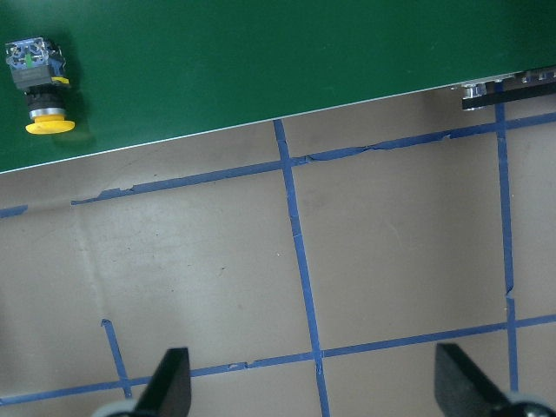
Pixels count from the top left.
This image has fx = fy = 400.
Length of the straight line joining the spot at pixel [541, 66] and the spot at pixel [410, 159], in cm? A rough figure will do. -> 15
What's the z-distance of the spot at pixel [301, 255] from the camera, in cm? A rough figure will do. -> 47
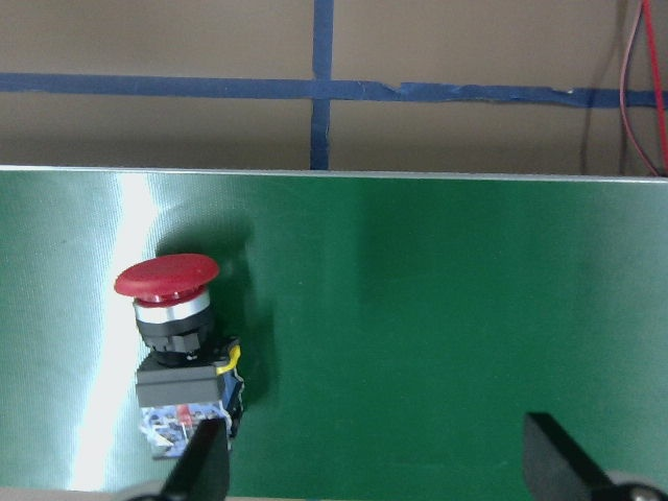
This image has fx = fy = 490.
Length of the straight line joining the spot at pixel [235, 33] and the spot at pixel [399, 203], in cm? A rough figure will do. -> 13
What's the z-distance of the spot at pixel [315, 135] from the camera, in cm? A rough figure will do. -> 26
